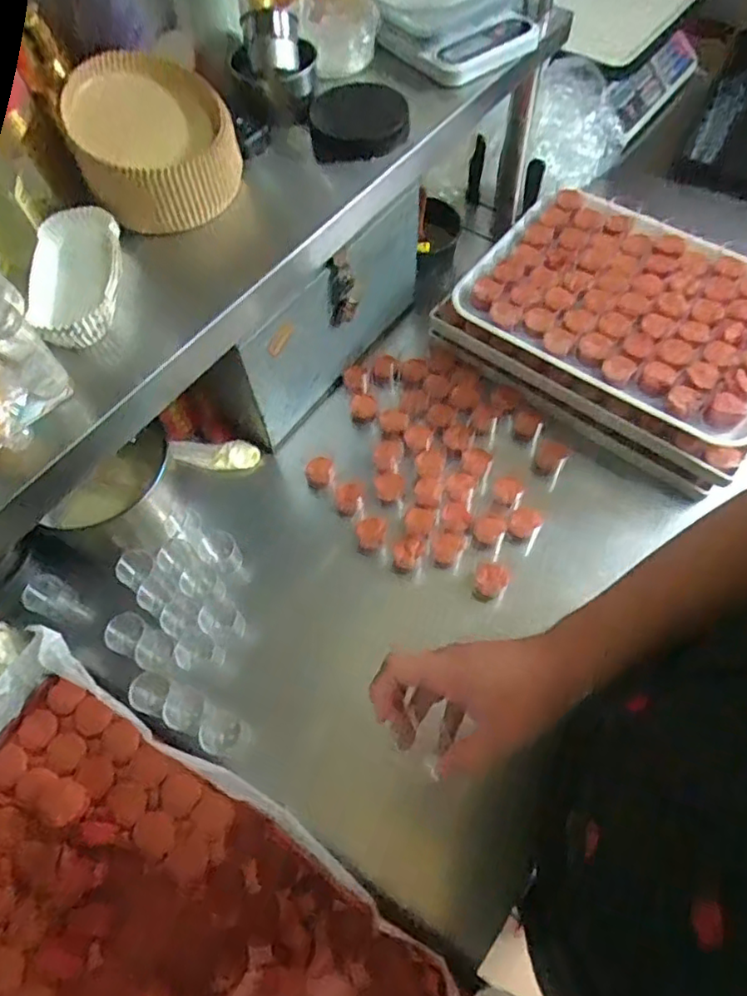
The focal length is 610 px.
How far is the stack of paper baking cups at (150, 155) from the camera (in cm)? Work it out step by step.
Edge pixels: (148, 52), (148, 236)
True span ≈ 18.1 cm
Span in the image = 236 - 52 = 184 px
Depth = focal length · true span / span in the image = 610 · 18.1 / 184 = 60.0 cm
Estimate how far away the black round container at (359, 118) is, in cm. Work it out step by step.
Edge pixels: (308, 122), (410, 122)
True span ≈ 11.4 cm
Span in the image = 410 - 308 = 102 px
Depth = focal length · true span / span in the image = 610 · 11.4 / 102 = 68.2 cm
